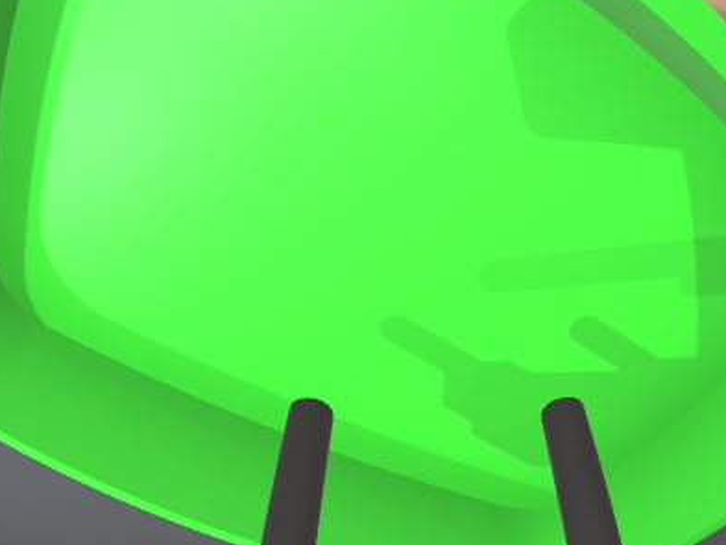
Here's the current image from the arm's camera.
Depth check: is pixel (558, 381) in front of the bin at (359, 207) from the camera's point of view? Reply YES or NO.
NO

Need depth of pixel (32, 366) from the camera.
Estimated at 17.3 centimeters.

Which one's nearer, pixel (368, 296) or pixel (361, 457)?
Pretty sure it's pixel (368, 296).

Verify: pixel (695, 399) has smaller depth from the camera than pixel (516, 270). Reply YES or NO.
NO

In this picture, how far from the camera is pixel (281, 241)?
Roughly 15.7 centimeters from the viewpoint.

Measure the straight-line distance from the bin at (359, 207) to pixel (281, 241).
roughly 2.7 centimeters

